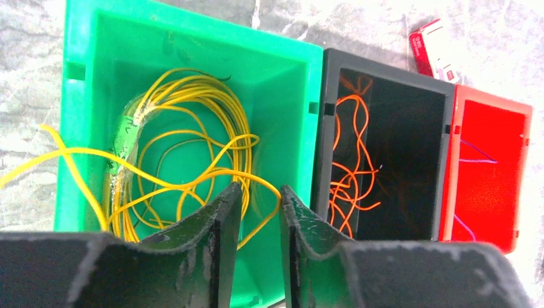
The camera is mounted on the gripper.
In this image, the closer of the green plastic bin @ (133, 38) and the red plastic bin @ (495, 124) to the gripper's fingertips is the green plastic bin.
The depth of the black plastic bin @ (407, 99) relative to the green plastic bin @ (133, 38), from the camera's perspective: farther.
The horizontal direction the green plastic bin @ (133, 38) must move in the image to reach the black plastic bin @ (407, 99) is right.
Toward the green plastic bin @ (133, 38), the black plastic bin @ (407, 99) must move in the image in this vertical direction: up.
